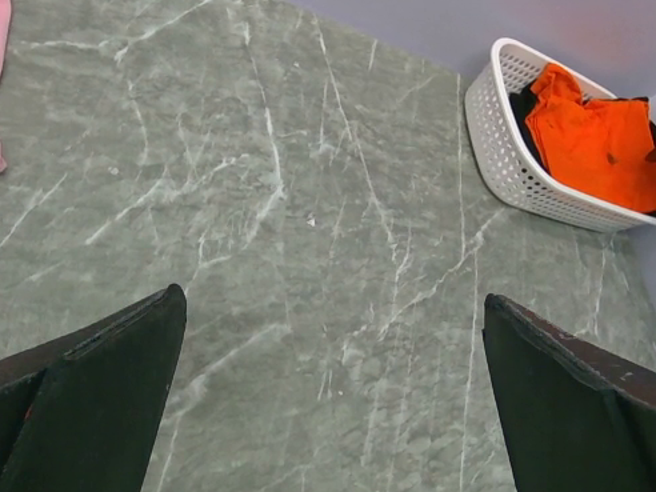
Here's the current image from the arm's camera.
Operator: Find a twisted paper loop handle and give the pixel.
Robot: I don't see a twisted paper loop handle.
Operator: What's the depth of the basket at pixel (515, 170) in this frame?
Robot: roughly 612 millimeters
